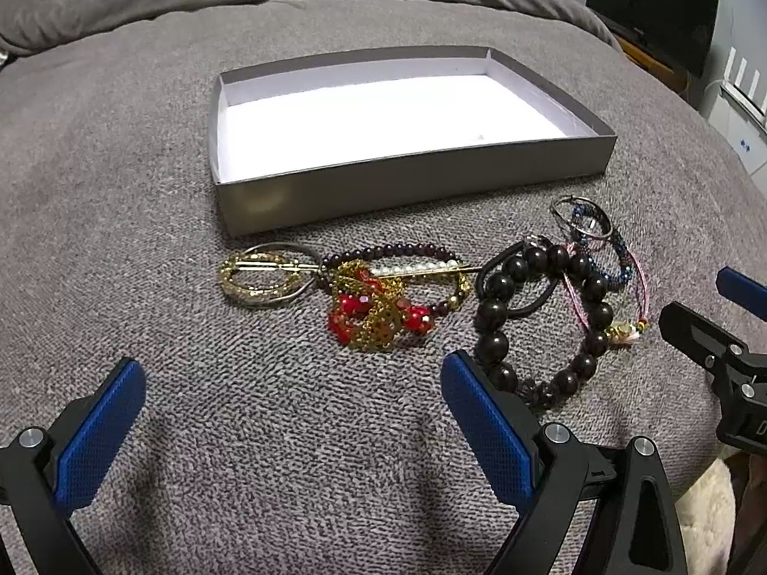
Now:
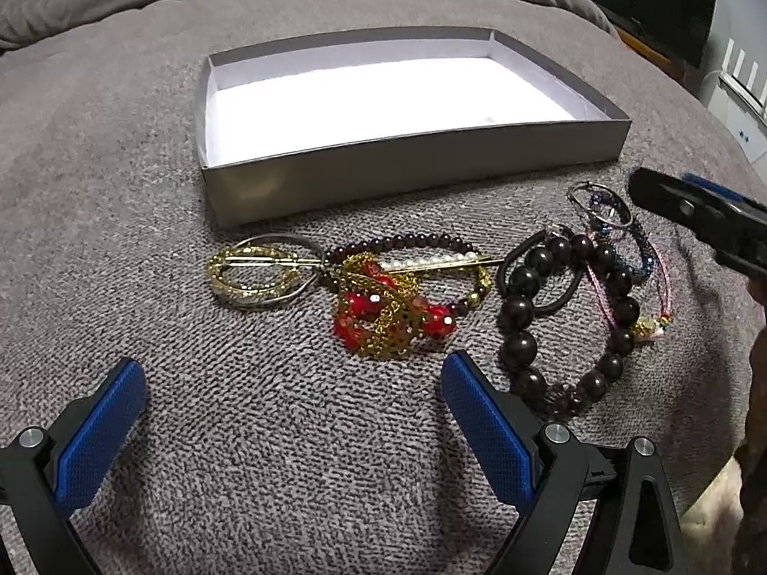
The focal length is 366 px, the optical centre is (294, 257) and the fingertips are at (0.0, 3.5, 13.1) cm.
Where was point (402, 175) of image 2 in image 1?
[394, 191]
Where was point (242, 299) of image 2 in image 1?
[249, 298]
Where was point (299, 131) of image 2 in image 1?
[304, 149]
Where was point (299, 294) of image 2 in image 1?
[299, 295]
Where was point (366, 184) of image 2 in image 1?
[364, 199]
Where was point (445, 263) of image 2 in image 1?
[428, 270]
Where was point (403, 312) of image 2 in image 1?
[387, 311]
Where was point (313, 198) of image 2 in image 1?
[315, 212]
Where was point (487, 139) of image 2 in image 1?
[477, 157]
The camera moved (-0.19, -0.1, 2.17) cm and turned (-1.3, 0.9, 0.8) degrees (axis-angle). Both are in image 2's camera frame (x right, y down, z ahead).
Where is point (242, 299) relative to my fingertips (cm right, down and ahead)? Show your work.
Match in image 1: (249, 298)
Lens distortion: small
With the camera's turn undone = (249, 298) rotated by (1.3, -0.9, -0.8) degrees = (244, 290)
Parallax in y = 290 - 299 = -9 px, too small to triangulate
Depth ≈ 14.1 cm
Right of the camera = (x - centre x) · depth / focal length = (242 - 294) · 14.1 / 366 = -2.0 cm
Down from the camera = (y - centre y) · depth / focal length = (299 - 257) · 14.1 / 366 = 1.6 cm
From the fingertips = (right, down, depth) - fingertips = (-2.0, 1.6, 14.1) - (0.0, 3.5, 13.1) = (-2.0, -1.9, 1.0) cm
Between the fingers? no
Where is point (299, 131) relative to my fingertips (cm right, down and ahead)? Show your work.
Match in image 1: (304, 149)
Lens distortion: small
With the camera's turn undone = (304, 149) rotated by (1.3, -0.9, -0.8) degrees = (297, 140)
Parallax in y = 140 - 131 = 9 px, too small to triangulate
Depth ≈ 23.0 cm
Right of the camera ≈ 0.3 cm
Down from the camera ≈ -8.3 cm
From the fingertips = (right, down, depth) - fingertips = (0.3, -8.3, 23.0) - (0.0, 3.5, 13.1) = (0.3, -11.8, 9.9) cm
Between the fingers? no
